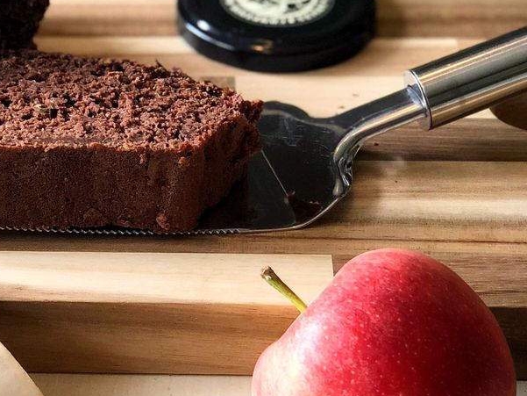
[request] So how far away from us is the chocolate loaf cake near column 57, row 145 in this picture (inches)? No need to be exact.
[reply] The depth is 23 inches.
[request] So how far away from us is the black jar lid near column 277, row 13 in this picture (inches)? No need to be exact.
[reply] The depth is 26 inches.
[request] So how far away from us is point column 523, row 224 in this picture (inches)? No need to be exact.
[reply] The depth is 23 inches.
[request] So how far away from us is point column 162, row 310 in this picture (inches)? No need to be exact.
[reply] The depth is 22 inches.
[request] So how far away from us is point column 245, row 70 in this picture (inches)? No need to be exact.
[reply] The depth is 26 inches.
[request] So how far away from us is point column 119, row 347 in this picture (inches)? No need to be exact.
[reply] The depth is 22 inches.
